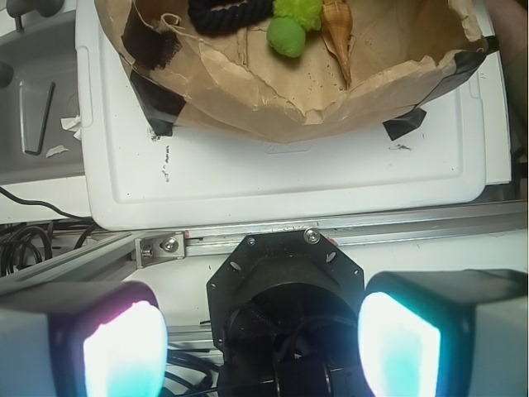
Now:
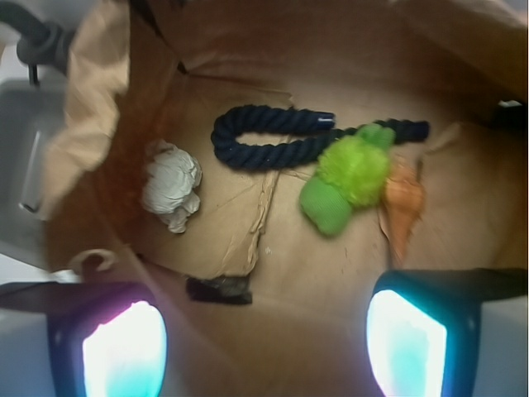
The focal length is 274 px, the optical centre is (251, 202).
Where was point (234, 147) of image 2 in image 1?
[209, 13]
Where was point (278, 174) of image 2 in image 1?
[246, 30]
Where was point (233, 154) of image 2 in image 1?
[210, 17]
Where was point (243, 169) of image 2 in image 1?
[219, 34]
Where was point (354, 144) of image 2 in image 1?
out of view
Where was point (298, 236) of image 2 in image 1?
[272, 73]
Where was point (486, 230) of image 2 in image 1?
[399, 33]
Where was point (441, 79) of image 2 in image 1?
out of view
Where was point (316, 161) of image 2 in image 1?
[271, 11]
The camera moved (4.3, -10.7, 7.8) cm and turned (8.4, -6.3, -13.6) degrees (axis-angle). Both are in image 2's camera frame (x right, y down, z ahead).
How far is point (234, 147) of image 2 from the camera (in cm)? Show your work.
Match in image 1: (209, 13)
Lens distortion: too large to triangulate
Depth ~ 21.3 cm
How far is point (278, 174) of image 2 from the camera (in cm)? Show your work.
Match in image 1: (246, 30)
Lens distortion: too large to triangulate
Depth ~ 22.0 cm
